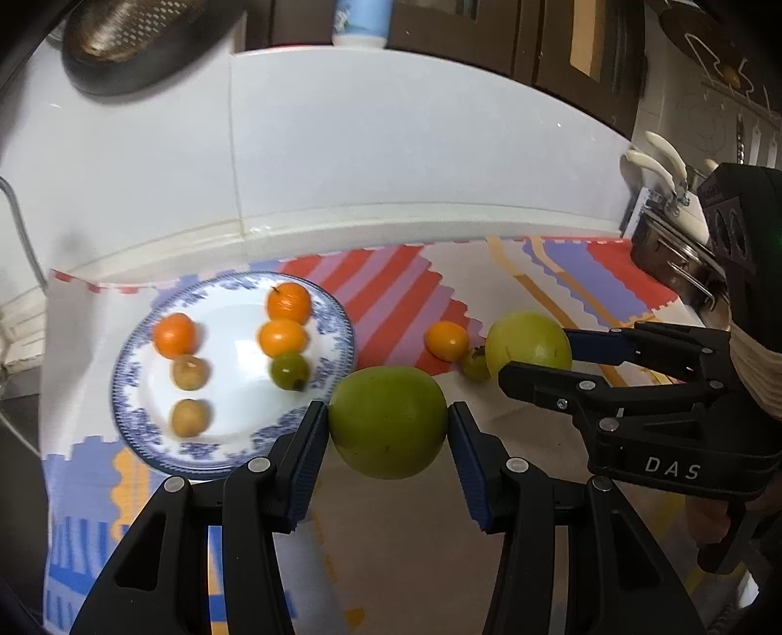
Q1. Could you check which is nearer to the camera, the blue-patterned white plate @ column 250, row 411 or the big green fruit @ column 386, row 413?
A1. The big green fruit.

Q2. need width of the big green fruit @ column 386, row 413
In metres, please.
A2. 0.043 metres.

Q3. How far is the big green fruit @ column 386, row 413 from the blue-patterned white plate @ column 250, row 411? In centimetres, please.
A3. 13.4 centimetres.

